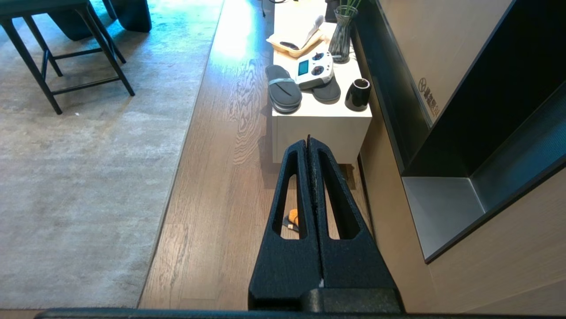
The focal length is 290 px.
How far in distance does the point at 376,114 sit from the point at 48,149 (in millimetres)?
1645

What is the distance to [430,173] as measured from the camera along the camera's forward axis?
0.94 m

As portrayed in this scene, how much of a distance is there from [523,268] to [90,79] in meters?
2.25

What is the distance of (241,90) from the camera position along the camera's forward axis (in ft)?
5.87

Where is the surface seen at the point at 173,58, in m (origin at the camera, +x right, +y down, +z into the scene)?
(-0.759, -0.716, 1.984)

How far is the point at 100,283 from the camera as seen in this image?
3.518 ft

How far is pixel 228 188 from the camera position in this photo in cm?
135.1

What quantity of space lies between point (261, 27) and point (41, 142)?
1678 millimetres

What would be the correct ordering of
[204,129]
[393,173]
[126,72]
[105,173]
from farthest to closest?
[126,72]
[204,129]
[105,173]
[393,173]

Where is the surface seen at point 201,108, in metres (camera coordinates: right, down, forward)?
(-0.472, -0.306, 1.678)

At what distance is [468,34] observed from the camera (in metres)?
0.64

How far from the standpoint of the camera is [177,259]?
3.748 feet

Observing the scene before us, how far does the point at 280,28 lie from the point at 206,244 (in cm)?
112.1

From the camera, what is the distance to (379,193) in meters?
1.15

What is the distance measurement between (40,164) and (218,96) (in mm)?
984

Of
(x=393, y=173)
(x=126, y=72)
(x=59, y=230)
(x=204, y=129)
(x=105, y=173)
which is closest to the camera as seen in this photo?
(x=393, y=173)

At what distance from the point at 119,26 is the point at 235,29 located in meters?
0.93

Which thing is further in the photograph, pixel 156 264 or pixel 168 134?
pixel 168 134

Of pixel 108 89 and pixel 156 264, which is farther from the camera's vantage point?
pixel 108 89

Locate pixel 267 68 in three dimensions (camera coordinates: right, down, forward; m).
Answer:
(-0.062, -0.400, 1.236)

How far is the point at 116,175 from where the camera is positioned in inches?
54.11

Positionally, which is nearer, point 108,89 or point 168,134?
point 168,134

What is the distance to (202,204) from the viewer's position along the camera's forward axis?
4.252ft
